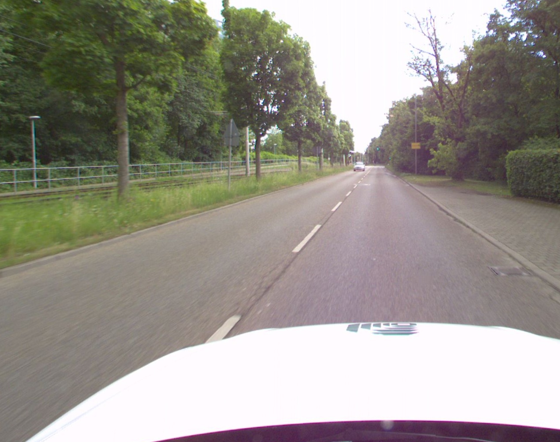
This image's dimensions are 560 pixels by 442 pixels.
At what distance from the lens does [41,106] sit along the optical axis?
28.8 meters

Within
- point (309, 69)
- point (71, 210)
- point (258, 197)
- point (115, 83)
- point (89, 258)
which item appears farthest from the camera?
point (309, 69)

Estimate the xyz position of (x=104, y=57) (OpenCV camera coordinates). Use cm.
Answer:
(-402, -386, 1089)

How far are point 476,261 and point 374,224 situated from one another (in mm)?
4221

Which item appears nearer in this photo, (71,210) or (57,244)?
(57,244)

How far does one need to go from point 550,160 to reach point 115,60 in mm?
13124

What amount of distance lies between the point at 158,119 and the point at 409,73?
72.3 ft

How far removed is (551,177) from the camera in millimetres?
12380

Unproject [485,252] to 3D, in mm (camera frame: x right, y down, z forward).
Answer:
(3394, 557, 6697)

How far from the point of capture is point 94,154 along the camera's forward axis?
3383cm

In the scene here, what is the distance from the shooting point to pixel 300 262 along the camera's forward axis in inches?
271

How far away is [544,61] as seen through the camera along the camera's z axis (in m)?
19.5

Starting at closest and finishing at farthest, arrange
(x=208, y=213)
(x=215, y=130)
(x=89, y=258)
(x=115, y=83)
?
(x=89, y=258) < (x=115, y=83) < (x=208, y=213) < (x=215, y=130)

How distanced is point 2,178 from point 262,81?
568 inches

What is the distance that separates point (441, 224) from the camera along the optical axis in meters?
9.92

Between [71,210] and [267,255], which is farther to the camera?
[71,210]

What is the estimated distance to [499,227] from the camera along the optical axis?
906 centimetres

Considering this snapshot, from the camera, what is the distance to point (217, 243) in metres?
8.65

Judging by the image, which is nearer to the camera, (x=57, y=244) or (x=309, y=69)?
(x=57, y=244)

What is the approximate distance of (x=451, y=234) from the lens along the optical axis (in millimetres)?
8440

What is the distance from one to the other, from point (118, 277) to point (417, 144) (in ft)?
121

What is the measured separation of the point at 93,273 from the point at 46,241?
228 centimetres

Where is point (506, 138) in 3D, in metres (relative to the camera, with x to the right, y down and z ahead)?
(11.67, -4.11, 20.03)
